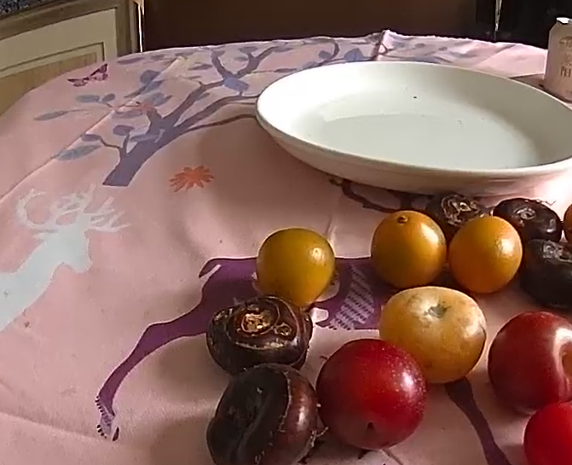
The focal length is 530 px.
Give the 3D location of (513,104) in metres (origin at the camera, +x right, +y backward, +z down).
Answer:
(0.200, -0.435, -0.123)

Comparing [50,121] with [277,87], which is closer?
[277,87]

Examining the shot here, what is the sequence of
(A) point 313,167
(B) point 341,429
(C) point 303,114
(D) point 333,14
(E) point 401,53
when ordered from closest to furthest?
(B) point 341,429 < (A) point 313,167 < (C) point 303,114 < (E) point 401,53 < (D) point 333,14

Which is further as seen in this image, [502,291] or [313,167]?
[313,167]

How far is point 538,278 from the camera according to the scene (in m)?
0.235

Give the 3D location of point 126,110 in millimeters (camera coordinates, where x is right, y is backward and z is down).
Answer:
(-167, -528, -133)

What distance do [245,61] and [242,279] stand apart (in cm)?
43.8

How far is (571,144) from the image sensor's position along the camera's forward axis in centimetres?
34.9

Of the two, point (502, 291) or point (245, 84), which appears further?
point (245, 84)

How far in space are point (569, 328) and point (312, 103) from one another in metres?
0.317

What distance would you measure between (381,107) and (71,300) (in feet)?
1.025

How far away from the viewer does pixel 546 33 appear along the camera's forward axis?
1115 mm

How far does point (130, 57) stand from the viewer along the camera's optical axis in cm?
71.4

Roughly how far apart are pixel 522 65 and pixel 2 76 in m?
1.246

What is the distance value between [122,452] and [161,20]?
125.7 cm

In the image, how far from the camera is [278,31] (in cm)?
124.6

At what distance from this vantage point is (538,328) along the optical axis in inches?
6.94

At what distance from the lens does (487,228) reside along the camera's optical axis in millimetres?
241

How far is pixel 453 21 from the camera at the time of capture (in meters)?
1.198

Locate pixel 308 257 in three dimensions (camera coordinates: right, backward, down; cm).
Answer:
(1.0, -23.5, 1.1)

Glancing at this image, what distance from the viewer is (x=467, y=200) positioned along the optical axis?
28.3 centimetres

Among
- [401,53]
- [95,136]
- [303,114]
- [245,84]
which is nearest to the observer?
[303,114]

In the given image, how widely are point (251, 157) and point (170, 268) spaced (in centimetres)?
13.4
